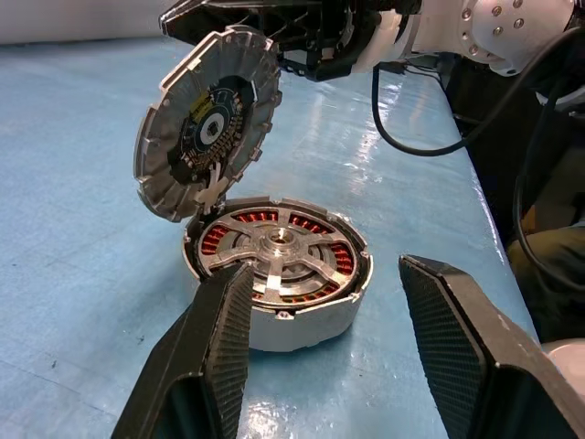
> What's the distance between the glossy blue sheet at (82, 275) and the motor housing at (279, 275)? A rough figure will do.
It comes to 10 cm.
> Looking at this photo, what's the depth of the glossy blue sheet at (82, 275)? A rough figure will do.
I'd say 18 cm.
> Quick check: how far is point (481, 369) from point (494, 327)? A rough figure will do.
Close to 1 cm.
